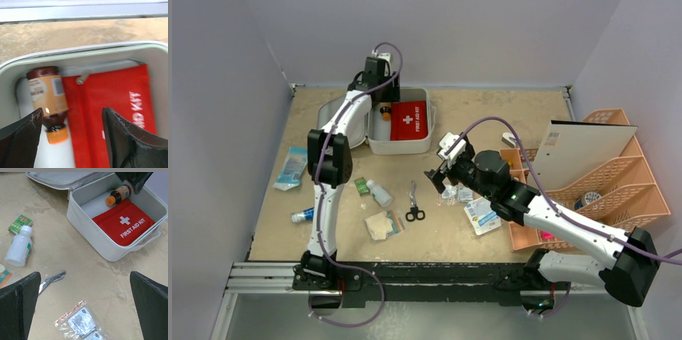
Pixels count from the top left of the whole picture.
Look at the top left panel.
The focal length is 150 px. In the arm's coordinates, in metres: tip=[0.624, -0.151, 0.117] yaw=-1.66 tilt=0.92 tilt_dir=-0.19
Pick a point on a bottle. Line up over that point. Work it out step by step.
Bottle: pixel (47, 94)
Going straight down, the gripper lands at: (71, 106)
Offset right in the image ≈ -0.031 m
Offset up in the image ≈ 0.016 m
Image right, in the arm's axes = (cos(yaw), sin(yaw)) = (cos(-1.66), sin(-1.66)) = (-0.089, -0.996)
Image up, in the arm's axes = (-sin(yaw), cos(yaw)) = (0.996, -0.089)
Move = offset right · image right + offset up · image up = -0.031 · (-0.089, -0.996) + 0.016 · (0.996, -0.089) = (0.019, 0.029) m
New position = tip + move = (0.624, -0.151) + (0.019, 0.029) = (0.643, -0.122) m
Distance to move = √(0.019² + 0.029²) = 0.035 m
Already lined up (within 0.02 m)? 0.035 ≥ 0.02, so no
